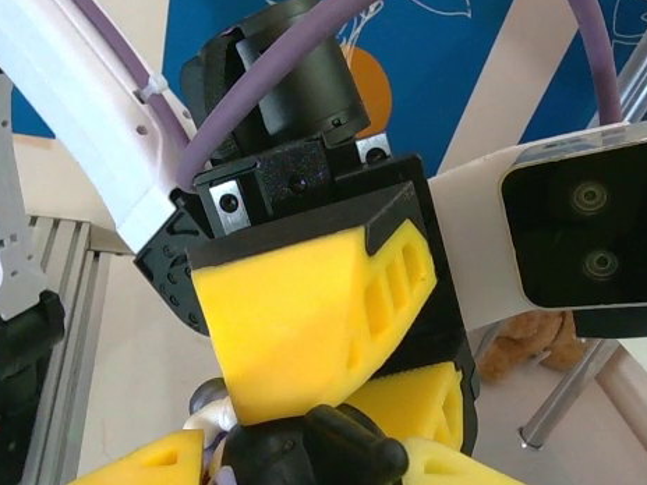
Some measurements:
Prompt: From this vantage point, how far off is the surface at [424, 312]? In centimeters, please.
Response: Approximately 15.5 centimeters

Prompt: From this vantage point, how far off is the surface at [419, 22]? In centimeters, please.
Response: Approximately 70.1 centimeters

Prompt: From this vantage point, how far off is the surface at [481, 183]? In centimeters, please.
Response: Approximately 15.1 centimeters

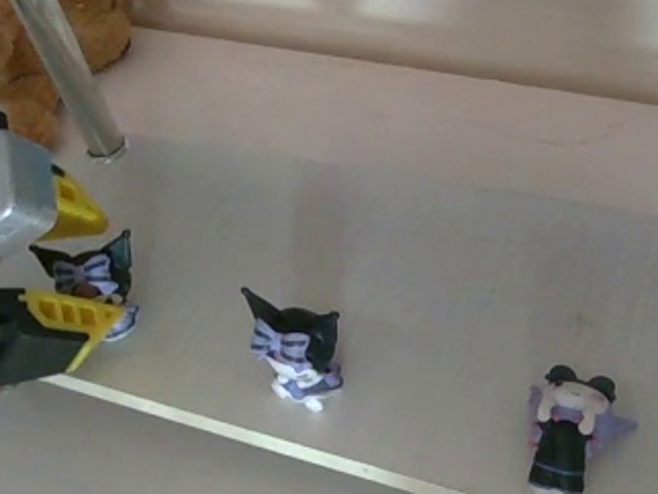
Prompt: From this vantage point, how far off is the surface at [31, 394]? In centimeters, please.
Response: Approximately 52.1 centimeters

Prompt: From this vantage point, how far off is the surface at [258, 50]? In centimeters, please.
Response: Approximately 77.1 centimeters

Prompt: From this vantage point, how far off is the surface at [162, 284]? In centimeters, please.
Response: Approximately 47.9 centimeters

